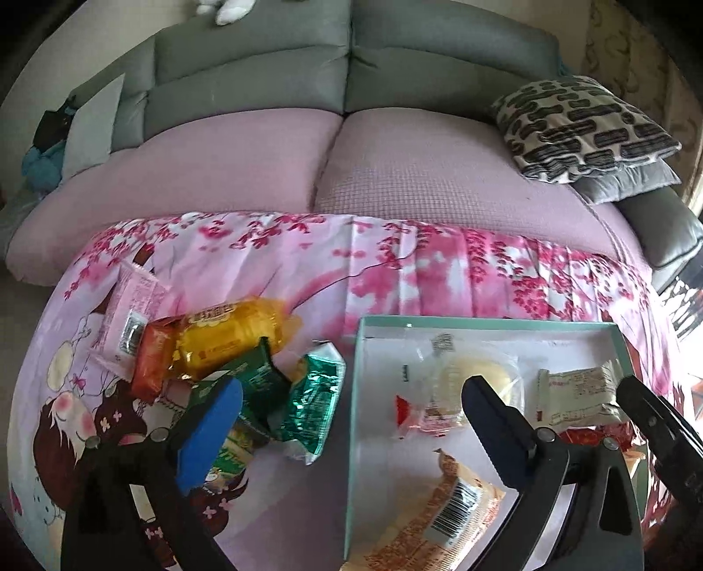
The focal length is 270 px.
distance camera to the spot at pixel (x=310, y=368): 14.2cm
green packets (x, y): (x=259, y=377)
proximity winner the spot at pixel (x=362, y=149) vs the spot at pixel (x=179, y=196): the spot at pixel (x=179, y=196)
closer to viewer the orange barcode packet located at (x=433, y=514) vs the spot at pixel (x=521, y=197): the orange barcode packet located at (x=433, y=514)
